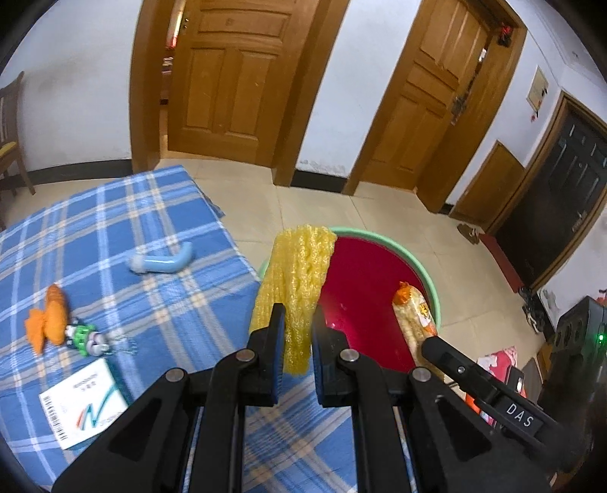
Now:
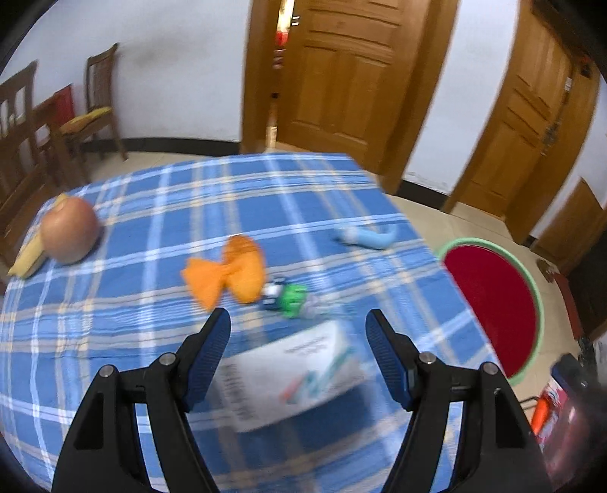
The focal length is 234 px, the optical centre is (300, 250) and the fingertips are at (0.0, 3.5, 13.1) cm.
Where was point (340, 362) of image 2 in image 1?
[108, 397]
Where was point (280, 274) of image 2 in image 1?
[78, 316]
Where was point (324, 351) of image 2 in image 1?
[94, 387]
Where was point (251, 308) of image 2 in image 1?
[63, 348]
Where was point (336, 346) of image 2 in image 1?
[103, 382]
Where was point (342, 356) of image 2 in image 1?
[110, 391]
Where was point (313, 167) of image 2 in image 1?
[139, 189]
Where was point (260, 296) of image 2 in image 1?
[64, 338]
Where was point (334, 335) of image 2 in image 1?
[103, 372]
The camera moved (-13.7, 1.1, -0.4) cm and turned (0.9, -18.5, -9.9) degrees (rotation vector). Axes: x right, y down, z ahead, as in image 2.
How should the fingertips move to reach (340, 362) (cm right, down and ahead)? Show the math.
Match in image 1: (108, 397)
Lens distortion: too large to triangulate
Depth by eye ≈ 13.7 cm
Right of the camera ≈ 2.6 cm
Down from the camera ≈ 7.2 cm
Offset = (right, down, depth) - fingertips = (2.6, 7.2, 13.7) - (0.0, 3.5, 13.1) = (2.6, 3.7, 0.6) cm
Between the fingers? no
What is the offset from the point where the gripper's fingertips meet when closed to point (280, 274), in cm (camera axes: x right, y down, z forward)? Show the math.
Match in image 1: (78, 316)
Lens distortion: too large to triangulate
Depth by eye ≈ 19.9 cm
Right of the camera = (x - centre x) * depth / focal length = (280 - 300) * 19.9 / 234 = -1.7 cm
Down from the camera = (y - centre y) * depth / focal length = (274 - 250) * 19.9 / 234 = 2.0 cm
Offset = (right, down, depth) - fingertips = (-1.7, 2.0, 19.9) - (0.0, 3.5, 13.1) = (-1.7, -1.5, 6.8) cm
Between the fingers? no
